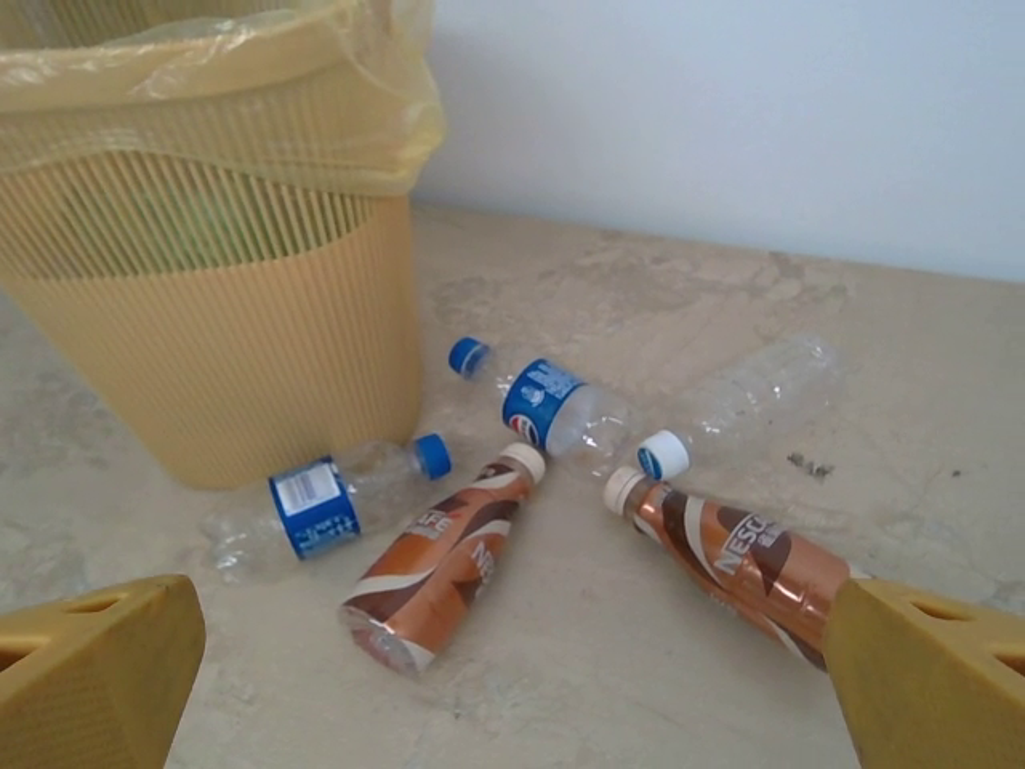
Which is horizontally closer to the left edge of the image, the brown bottle at x=441, y=567 or the white cap at x=663, y=455? -> The brown bottle.
Which side of the brown bottle at x=441, y=567 would I tap, right or left as seen in the image, to move it farther from the white cap at x=663, y=455? -> Right.
